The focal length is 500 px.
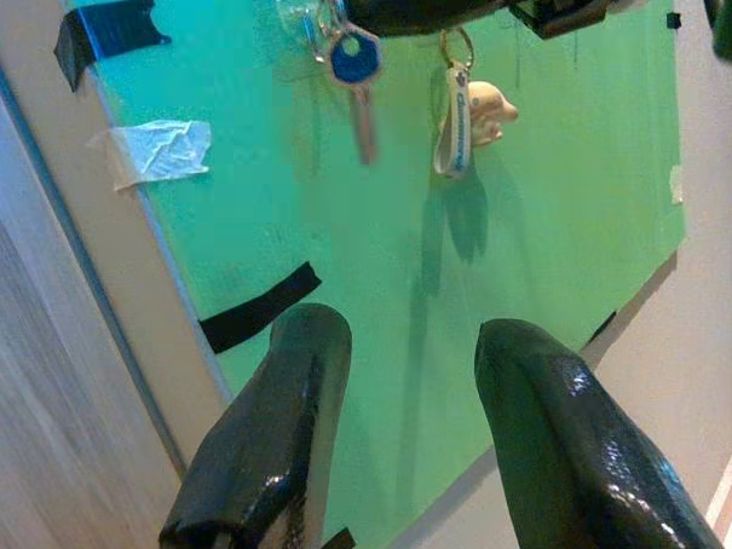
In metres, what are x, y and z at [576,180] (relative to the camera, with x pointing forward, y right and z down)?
(0.340, 0.148, -0.066)

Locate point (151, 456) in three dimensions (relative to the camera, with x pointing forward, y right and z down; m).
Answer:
(0.337, -0.149, 0.127)

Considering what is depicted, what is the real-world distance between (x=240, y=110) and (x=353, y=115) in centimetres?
5.1

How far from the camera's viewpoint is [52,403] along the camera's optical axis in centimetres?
29.5

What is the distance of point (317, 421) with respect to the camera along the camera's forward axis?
67mm

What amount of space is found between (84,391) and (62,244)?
93mm

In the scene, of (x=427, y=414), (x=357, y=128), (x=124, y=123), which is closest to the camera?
(x=124, y=123)

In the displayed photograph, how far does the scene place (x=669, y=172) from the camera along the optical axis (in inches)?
18.38

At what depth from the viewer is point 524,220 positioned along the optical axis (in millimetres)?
300

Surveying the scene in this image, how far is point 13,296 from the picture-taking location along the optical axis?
0.28 meters

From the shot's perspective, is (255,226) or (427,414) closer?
(255,226)

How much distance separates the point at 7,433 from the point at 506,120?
13.29 inches

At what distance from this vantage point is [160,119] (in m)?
0.17

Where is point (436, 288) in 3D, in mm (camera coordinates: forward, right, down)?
(255, 37, 8)

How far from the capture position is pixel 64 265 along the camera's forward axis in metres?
0.29

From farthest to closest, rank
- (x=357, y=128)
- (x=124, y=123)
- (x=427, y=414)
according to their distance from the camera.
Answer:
(x=427, y=414), (x=357, y=128), (x=124, y=123)

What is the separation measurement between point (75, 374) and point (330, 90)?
0.24 metres

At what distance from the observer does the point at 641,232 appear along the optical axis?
1.431ft

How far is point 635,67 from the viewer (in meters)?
0.39

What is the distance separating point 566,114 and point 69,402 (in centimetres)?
36.9

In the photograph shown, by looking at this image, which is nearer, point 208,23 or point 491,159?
point 208,23

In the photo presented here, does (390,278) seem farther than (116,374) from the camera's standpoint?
No

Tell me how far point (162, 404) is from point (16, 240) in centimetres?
13.8
